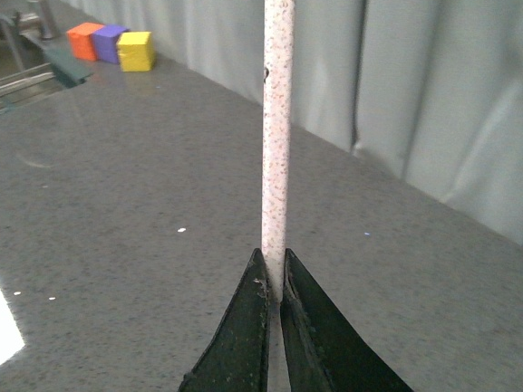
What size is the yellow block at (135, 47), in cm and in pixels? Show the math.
True size ≈ 7.9 cm
Opposite edges: (135, 32), (135, 71)
Apparent size = 71 - 32 = 39 px
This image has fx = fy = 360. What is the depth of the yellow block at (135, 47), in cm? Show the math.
Distance from the camera = focal length * true size / apparent size = 360 * 7.9 / 39 = 72.9 cm
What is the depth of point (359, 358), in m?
0.063
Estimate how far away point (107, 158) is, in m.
0.564
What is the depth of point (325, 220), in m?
0.455
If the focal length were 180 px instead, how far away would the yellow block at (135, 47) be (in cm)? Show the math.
Distance from the camera = focal length * true size / apparent size = 180 * 7.9 / 39 = 36.5 cm
